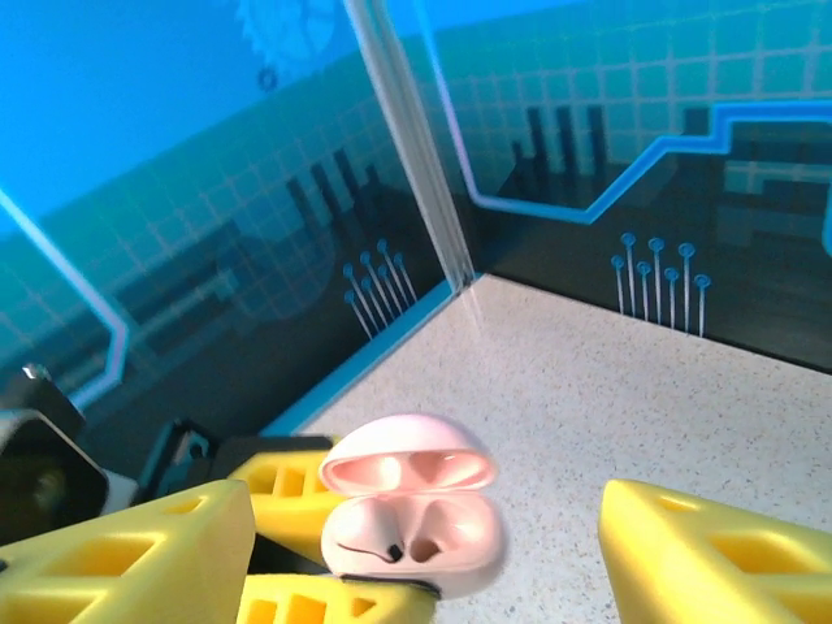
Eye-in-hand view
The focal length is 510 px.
Is the width of the pink case above 4 in?
no
Determine whether the earbud is narrower than 1.1 in.
yes
